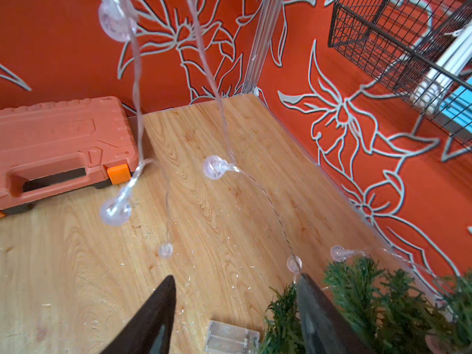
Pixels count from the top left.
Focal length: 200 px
how far forward must the claw go to be level with the orange tool case near column 35, row 151
[1] 14.3 in
[2] 30.4 in
[3] 20.9 in
[4] 9.9 in
4
Q: lateral offset of the orange tool case near column 35, row 151 from the end effector's fingertips.
[1] 13.6 in to the left
[2] 13.6 in to the right
1
